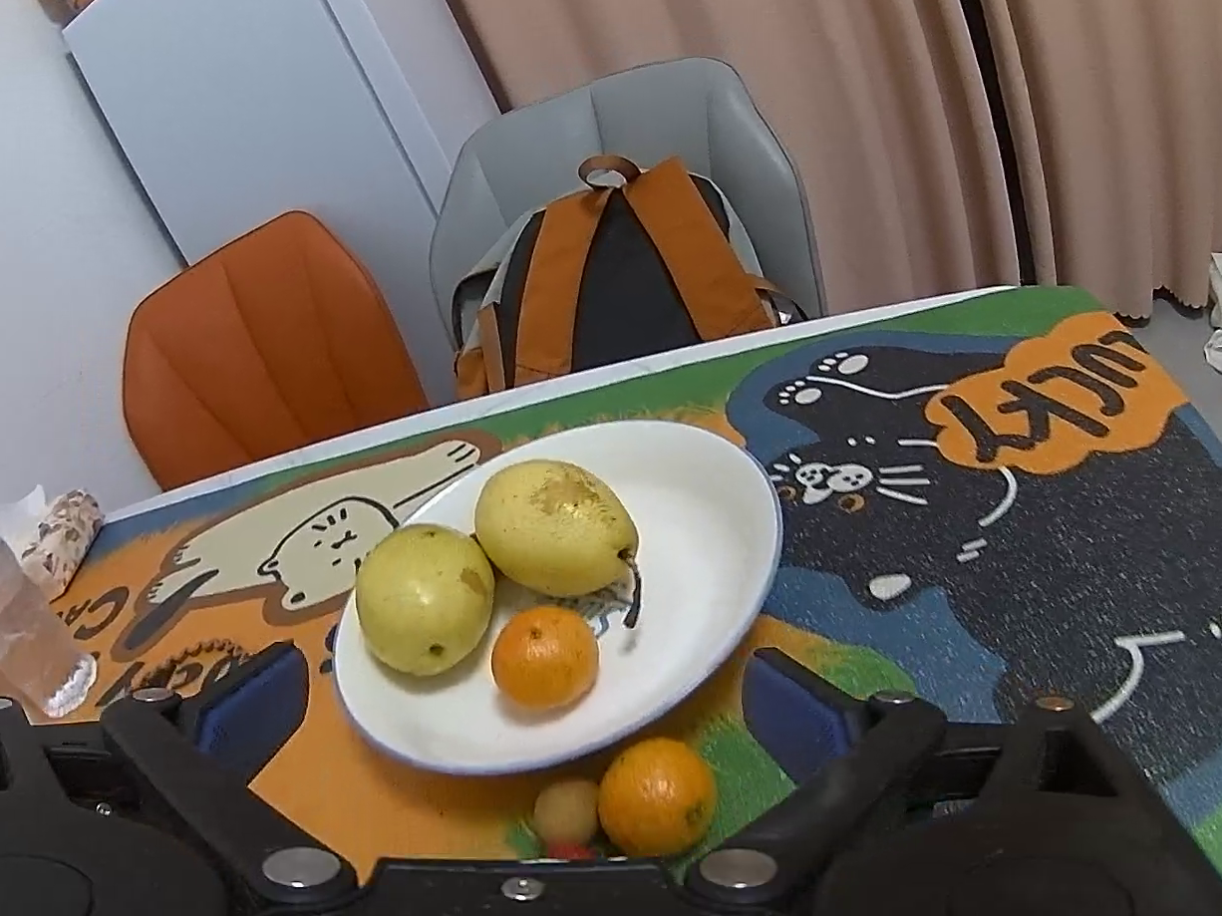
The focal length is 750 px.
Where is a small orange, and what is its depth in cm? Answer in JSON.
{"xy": [547, 655], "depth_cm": 27.7}
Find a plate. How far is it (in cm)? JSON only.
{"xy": [702, 502], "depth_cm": 33.1}
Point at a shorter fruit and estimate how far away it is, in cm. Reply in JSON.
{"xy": [569, 808], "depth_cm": 23.3}
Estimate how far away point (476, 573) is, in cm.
32.2
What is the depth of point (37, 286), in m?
0.963
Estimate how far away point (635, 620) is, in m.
0.301
